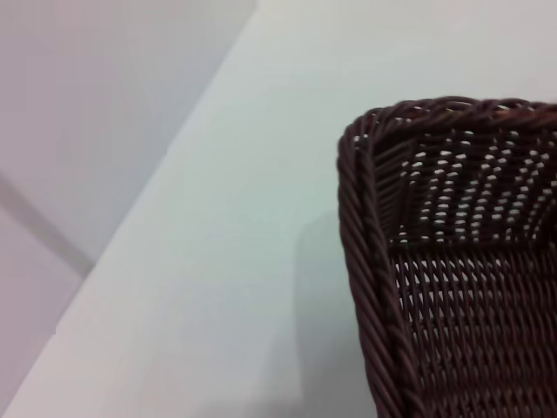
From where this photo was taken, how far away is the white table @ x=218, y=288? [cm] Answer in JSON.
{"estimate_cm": 41.9}
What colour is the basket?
Dark brown
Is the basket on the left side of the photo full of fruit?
No, the basket is on the right, and no fruit is visible in it.
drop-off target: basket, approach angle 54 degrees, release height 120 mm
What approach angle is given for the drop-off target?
The approach angle given is 54 degrees.
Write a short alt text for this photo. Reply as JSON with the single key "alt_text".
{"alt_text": "A woven basket, partly out of frame, on a plain pale surface"}
